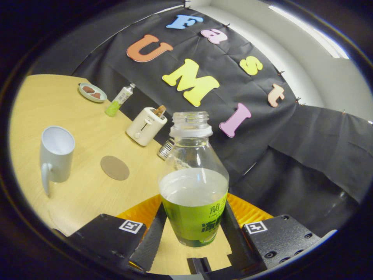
For the cream toaster at (146, 125) versus the round brown coaster at (114, 167), the deeper object is the cream toaster.
Pixel (196, 157) has a depth from the camera of 8.9 cm.
From the lens, pixel (99, 153) is about 32.2 cm away.
When pixel (217, 134) and pixel (116, 151) are compared by distance to the camera, the closer is pixel (116, 151).
